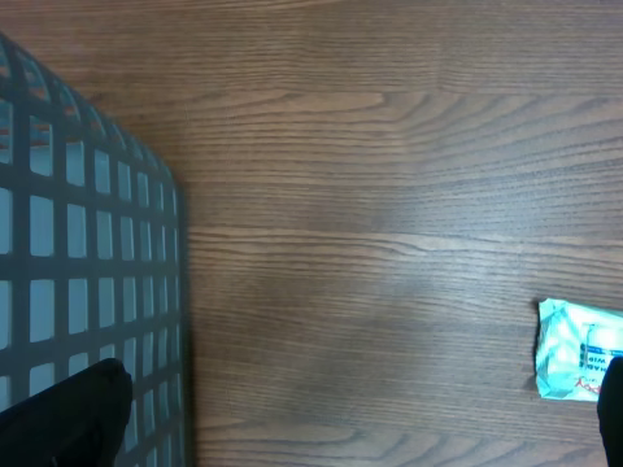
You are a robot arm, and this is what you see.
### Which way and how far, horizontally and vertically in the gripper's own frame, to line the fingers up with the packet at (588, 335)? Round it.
right 18 cm, down 13 cm

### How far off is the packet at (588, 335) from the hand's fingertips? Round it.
28 cm

